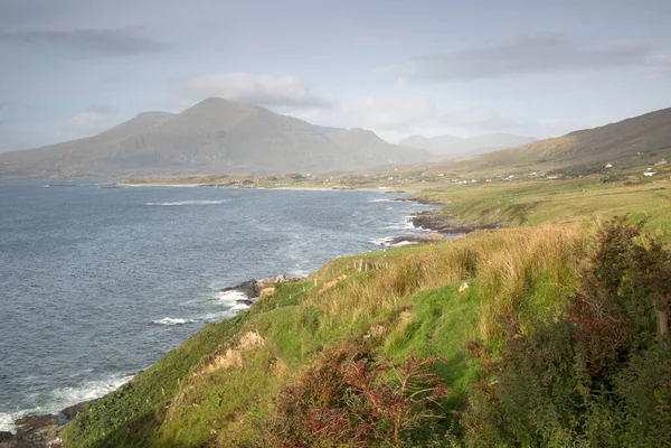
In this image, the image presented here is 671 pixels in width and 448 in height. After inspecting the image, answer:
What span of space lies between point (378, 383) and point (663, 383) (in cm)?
446

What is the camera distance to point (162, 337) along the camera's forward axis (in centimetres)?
4266

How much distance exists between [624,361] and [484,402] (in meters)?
2.17

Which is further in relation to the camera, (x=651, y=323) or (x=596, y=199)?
(x=596, y=199)

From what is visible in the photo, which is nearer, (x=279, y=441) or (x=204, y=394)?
(x=279, y=441)

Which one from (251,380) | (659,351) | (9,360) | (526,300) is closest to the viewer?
(659,351)

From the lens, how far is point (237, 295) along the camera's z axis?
54.5m

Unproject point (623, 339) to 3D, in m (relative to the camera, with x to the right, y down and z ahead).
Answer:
(4.20, 1.69, 7.00)

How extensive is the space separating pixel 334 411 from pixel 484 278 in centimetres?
673

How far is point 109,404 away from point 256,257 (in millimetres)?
50590

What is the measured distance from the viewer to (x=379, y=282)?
1716cm

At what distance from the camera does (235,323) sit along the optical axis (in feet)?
96.1

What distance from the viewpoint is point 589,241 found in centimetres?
1176

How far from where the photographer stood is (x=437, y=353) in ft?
34.5

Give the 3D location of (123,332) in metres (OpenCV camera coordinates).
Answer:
(-19.77, 10.07, 44.81)

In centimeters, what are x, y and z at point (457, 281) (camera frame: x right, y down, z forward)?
(359, 169, 1407)

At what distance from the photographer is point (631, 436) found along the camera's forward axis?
611 cm

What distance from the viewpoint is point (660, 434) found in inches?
227

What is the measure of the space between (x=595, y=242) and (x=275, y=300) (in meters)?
22.3

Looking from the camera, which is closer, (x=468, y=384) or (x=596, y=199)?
(x=468, y=384)

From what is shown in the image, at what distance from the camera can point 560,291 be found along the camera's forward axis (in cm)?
1061

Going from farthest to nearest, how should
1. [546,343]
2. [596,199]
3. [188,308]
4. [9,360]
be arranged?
[596,199]
[188,308]
[9,360]
[546,343]

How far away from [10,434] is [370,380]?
29371 mm
